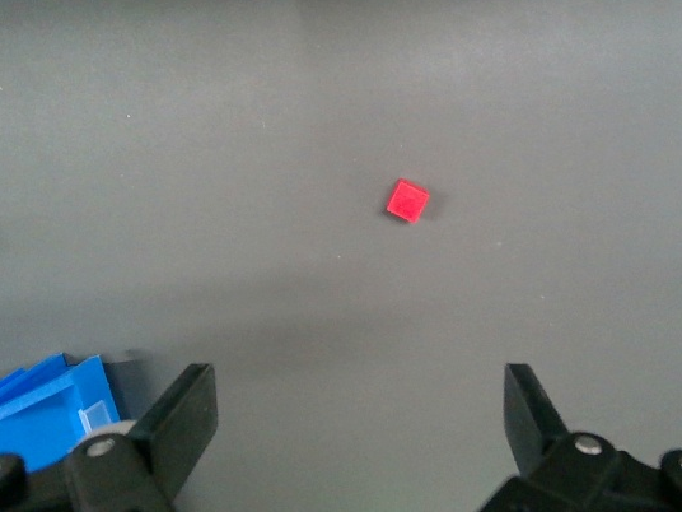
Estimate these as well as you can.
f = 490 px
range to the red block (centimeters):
56.1
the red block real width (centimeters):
3.9
